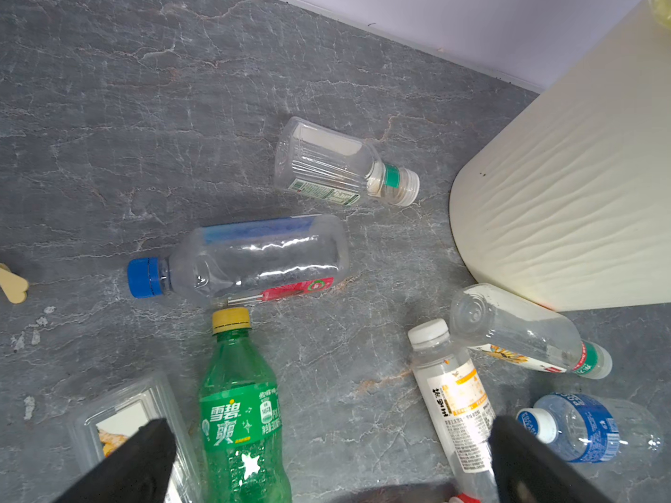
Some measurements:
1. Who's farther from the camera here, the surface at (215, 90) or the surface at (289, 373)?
The surface at (215, 90), by depth.
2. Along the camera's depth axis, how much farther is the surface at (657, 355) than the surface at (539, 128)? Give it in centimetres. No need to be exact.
Just about 18 cm.
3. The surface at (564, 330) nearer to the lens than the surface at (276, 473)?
no
